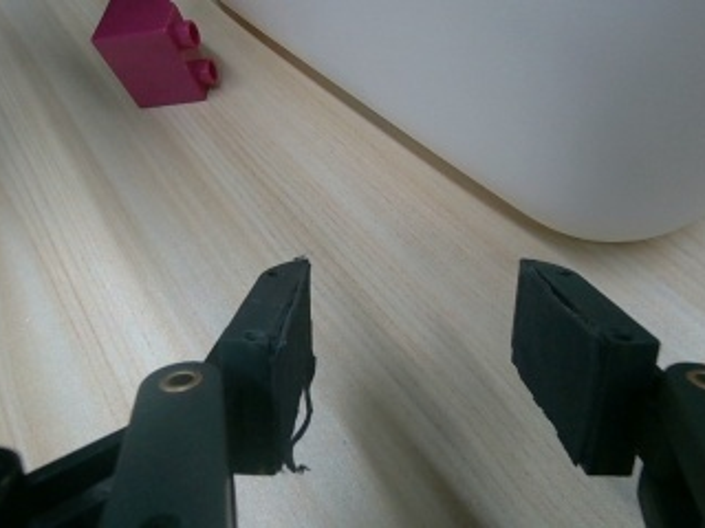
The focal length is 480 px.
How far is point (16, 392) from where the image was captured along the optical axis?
0.142 meters

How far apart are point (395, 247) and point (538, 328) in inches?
2.57

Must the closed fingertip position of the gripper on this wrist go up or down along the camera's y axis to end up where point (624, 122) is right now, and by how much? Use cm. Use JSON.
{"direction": "up", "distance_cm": 3.4}

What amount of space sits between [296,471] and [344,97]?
0.130 metres

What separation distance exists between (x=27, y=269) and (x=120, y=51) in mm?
83

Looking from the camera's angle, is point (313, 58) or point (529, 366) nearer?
point (529, 366)

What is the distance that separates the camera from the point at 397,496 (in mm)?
110

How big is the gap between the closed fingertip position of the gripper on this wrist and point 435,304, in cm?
2.3

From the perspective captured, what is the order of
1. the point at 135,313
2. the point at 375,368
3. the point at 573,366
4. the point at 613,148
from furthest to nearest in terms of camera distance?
the point at 135,313, the point at 375,368, the point at 613,148, the point at 573,366

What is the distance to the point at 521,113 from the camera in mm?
103

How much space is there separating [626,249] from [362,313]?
0.248ft

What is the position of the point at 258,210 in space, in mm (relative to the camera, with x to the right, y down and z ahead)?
(-31, -18, 160)

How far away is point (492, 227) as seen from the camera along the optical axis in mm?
140

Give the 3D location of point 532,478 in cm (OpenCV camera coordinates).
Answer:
(4.1, 4.9, 10.6)

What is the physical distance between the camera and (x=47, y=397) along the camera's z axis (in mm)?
139

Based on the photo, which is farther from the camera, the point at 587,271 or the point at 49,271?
the point at 49,271

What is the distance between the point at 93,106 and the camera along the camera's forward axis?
0.670 ft

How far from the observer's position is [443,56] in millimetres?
110

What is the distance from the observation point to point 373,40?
12.9cm

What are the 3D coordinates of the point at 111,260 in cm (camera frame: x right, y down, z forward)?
(-7.9, -0.1, 16.0)

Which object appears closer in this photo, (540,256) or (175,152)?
(540,256)

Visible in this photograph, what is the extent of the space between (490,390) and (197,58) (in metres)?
0.157

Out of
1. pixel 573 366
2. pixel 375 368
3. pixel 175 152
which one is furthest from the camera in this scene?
pixel 175 152

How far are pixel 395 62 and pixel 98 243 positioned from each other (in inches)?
4.52

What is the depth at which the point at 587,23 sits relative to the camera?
0.079m

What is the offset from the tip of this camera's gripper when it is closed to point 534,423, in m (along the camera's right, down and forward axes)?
(0.030, 0.032, 0.000)

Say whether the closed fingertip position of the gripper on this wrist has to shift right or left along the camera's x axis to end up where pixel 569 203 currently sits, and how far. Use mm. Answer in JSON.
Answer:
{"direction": "right", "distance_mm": 39}
